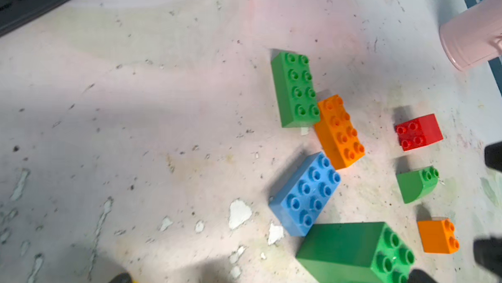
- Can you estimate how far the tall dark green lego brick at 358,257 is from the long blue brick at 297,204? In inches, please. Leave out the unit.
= 2.2
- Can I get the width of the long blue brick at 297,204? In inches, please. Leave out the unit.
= 1.4
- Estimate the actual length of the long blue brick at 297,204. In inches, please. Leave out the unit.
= 2.5
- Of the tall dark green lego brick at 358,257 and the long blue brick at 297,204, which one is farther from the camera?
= long blue brick
